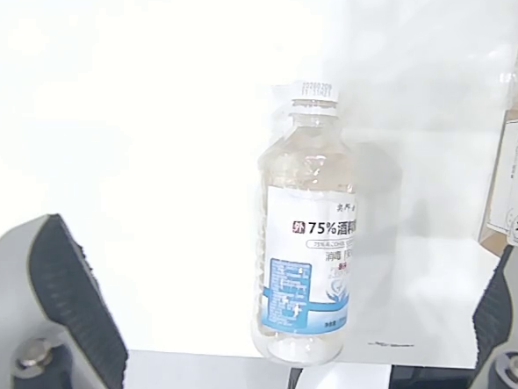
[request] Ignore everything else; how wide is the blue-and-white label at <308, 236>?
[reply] My estimate is 52 millimeters.
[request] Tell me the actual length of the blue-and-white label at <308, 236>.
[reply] Estimated 88 millimeters.
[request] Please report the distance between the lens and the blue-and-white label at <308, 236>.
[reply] Looks like 247 millimeters.
